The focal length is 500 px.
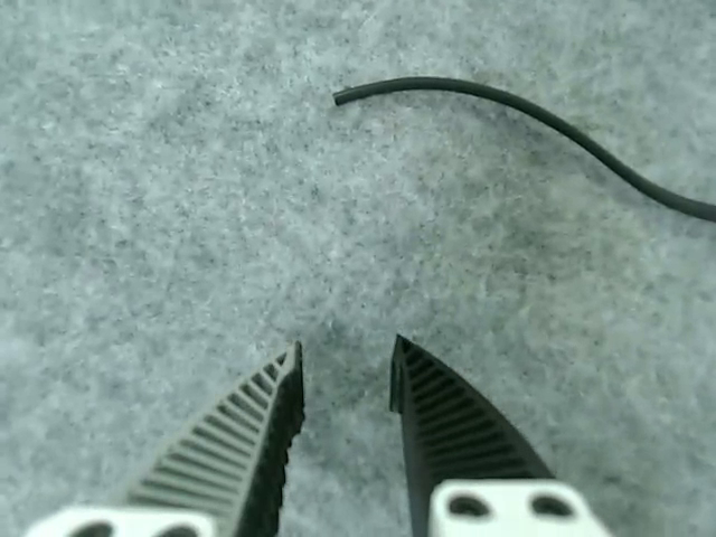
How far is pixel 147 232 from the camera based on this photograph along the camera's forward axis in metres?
0.138

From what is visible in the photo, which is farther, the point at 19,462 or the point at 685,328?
the point at 685,328

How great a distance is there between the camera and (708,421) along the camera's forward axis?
0.502ft

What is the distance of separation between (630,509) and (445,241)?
0.314 feet

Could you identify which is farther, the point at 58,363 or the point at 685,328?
the point at 685,328

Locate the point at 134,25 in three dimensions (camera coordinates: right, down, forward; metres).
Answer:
(-0.061, -0.068, 0.140)

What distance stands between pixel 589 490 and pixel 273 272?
4.37 inches

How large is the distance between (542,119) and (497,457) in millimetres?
103

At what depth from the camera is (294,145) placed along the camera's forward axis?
144mm

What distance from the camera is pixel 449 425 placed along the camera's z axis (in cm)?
9.5

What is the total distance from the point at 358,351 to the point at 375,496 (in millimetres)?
40

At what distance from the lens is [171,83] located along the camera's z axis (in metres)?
0.141

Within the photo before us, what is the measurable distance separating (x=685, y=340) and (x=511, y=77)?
9.5 cm

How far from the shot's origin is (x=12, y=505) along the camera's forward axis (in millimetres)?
130

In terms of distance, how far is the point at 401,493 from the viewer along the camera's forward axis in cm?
14.1

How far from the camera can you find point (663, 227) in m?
0.156

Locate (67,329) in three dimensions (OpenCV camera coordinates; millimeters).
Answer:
(-76, 16, 134)

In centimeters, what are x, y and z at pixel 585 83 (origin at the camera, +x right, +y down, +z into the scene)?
(7.0, -5.7, 15.6)

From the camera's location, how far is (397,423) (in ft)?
0.467

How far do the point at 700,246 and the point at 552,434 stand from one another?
7.5cm
